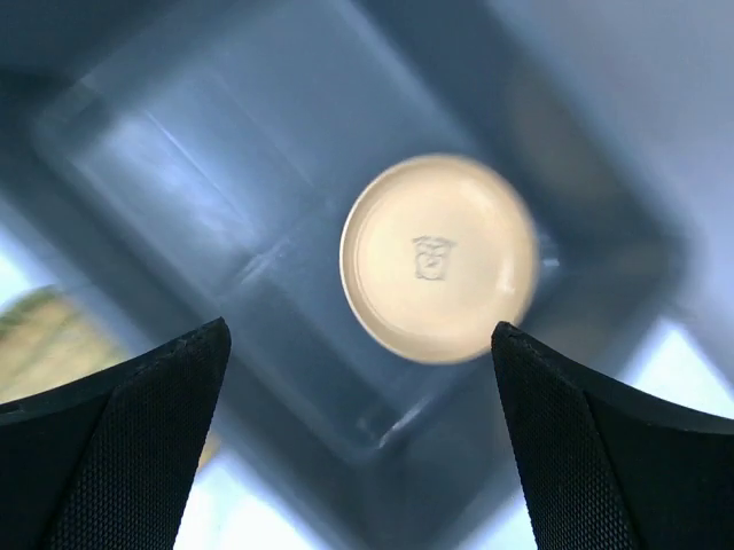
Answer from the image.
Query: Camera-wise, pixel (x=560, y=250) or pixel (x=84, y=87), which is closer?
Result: Pixel (x=84, y=87)
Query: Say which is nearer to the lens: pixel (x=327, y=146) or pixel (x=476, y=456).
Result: Pixel (x=476, y=456)
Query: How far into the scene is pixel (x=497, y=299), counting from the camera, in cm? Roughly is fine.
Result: 44 cm
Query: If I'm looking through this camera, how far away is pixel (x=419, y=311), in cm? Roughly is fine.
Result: 43 cm
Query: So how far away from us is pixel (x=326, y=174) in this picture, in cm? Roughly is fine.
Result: 43 cm
